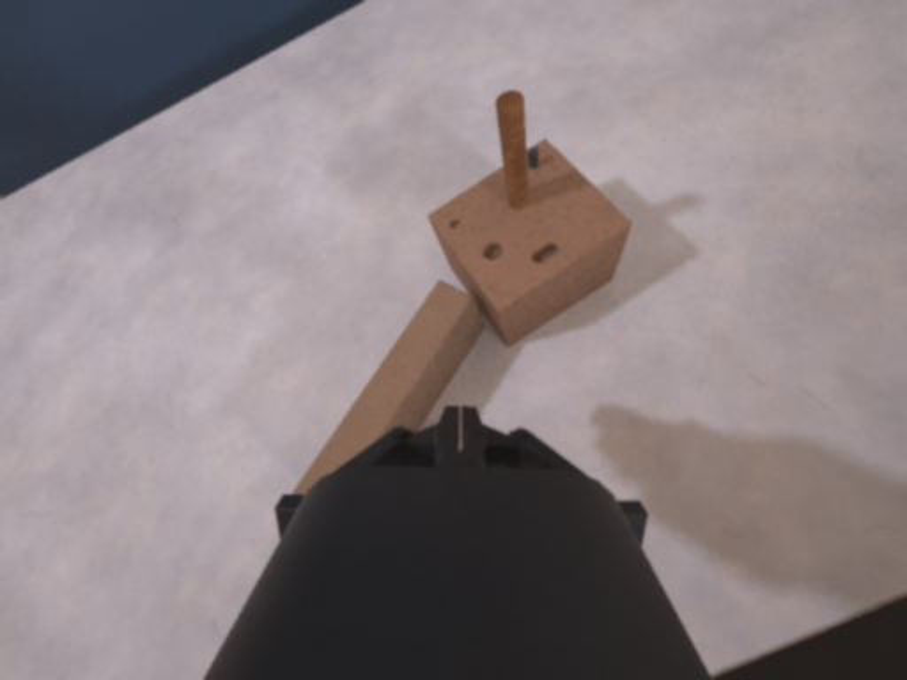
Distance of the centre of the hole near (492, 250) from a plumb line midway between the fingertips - 8.7 centimeters
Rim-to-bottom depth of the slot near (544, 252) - 0.6 centimeters
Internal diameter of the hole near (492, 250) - 1.0 centimeters
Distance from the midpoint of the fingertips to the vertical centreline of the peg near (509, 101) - 11.8 centimeters
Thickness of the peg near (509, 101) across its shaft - 1.1 centimeters
